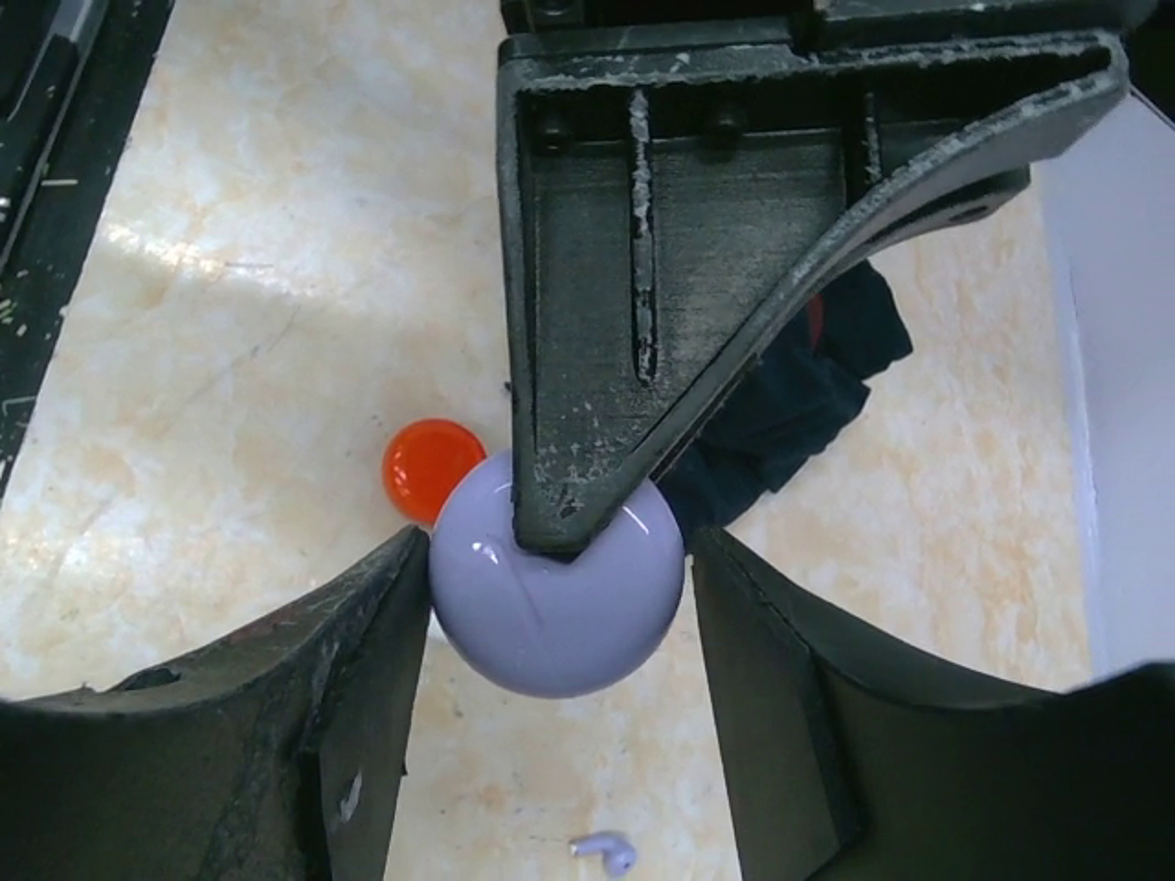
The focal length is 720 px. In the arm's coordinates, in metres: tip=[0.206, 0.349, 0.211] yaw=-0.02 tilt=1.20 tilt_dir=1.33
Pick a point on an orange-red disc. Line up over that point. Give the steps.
Orange-red disc: at (430, 457)
Going straight down, the gripper lands at: (569, 543)
Offset right in the image ≈ 0.026 m, after correcting for the viewing angle (in raw pixels, the point is left of the landing spot)
Offset up in the image ≈ 0.062 m
Image right, in the arm's axes = (cos(yaw), sin(yaw)) = (cos(-0.02), sin(-0.02)) = (1.000, -0.020)
Image up, in the arm's axes = (-sin(yaw), cos(yaw)) = (0.020, 1.000)
Move = offset right × image right + offset up × image up = 0.026 × (1.000, -0.020) + 0.062 × (0.020, 1.000) = (0.027, 0.061) m
Target = tip + move = (0.206, 0.349) + (0.027, 0.061) = (0.233, 0.410) m
Length of the move = √(0.027² + 0.061²) = 0.067 m
Lined up before moving (within 0.02 m)? 0.067 ≥ 0.02, so no
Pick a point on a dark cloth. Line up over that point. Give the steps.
Dark cloth: at (805, 390)
Going straight down, the gripper lands at: (569, 543)
Offset right in the image ≈ 0.211 m
Offset up in the image ≈ 0.112 m
Image right, in the arm's axes = (cos(yaw), sin(yaw)) = (cos(-0.02), sin(-0.02)) = (1.000, -0.020)
Image up, in the arm's axes = (-sin(yaw), cos(yaw)) = (0.020, 1.000)
Move = offset right × image right + offset up × image up = 0.211 × (1.000, -0.020) + 0.112 × (0.020, 1.000) = (0.213, 0.108) m
Target = tip + move = (0.206, 0.349) + (0.213, 0.108) = (0.419, 0.457) m
Length of the move = √(0.213² + 0.108²) = 0.239 m
Lined up before moving (within 0.02 m)? 0.239 ≥ 0.02, so no
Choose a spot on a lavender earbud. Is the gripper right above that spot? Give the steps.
Lavender earbud: at (617, 852)
Going straight down, the gripper lands at: (569, 543)
Offset right in the image ≈ 0.133 m
Offset up in the image ≈ -0.115 m
Image right, in the arm's axes = (cos(yaw), sin(yaw)) = (cos(-0.02), sin(-0.02)) = (1.000, -0.020)
Image up, in the arm's axes = (-sin(yaw), cos(yaw)) = (0.020, 1.000)
Move = offset right × image right + offset up × image up = 0.133 × (1.000, -0.020) + (-0.115) × (0.020, 1.000) = (0.131, -0.118) m
Target = tip + move = (0.206, 0.349) + (0.131, -0.118) = (0.337, 0.231) m
Length of the move = √(0.131² + (-0.118)²) = 0.176 m
Lined up (within 0.02 m)? 0.176 ≥ 0.02, so no
